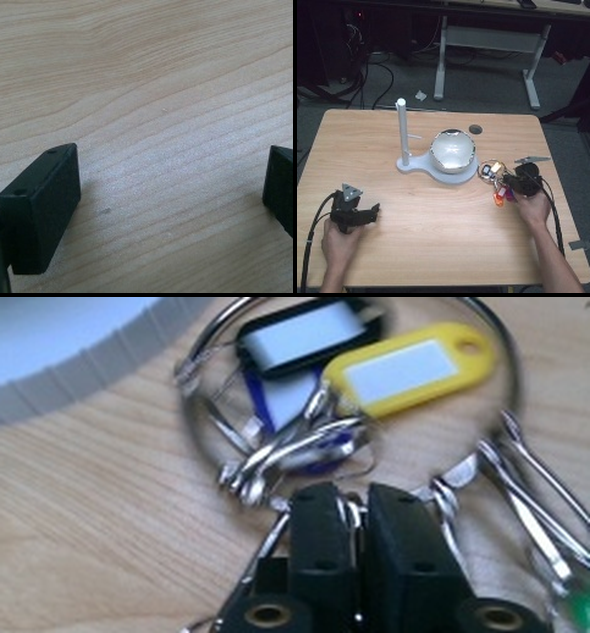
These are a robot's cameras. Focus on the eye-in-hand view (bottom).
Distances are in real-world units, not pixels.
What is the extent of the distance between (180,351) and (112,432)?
0.03 meters

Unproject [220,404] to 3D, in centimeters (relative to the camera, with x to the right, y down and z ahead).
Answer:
(-2.0, -1.6, 15.3)

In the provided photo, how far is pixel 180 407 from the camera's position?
154mm

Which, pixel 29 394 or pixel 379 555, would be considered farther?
pixel 29 394

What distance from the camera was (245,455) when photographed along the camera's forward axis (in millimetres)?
144

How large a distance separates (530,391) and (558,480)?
0.03 m

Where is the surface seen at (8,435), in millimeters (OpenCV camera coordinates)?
(-80, -8, 156)

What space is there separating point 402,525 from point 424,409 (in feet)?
0.21

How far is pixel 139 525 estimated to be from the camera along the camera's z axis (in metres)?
0.14

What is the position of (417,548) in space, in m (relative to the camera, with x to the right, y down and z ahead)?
(0.018, 0.013, 0.082)

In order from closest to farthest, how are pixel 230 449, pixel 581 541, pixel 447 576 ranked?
pixel 447 576 → pixel 581 541 → pixel 230 449

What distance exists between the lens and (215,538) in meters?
0.13

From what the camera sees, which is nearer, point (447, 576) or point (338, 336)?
point (447, 576)

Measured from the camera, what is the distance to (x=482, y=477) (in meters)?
0.14

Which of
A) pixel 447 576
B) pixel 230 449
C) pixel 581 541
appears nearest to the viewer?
pixel 447 576

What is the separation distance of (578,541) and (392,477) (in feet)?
0.15

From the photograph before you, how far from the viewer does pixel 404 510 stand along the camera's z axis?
9.5cm

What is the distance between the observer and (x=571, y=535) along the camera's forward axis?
0.13 meters

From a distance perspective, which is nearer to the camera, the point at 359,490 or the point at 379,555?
the point at 379,555

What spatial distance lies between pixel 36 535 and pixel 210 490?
46mm

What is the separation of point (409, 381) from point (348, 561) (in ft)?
0.25

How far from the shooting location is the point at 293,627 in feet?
0.23

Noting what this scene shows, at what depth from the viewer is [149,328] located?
156 mm
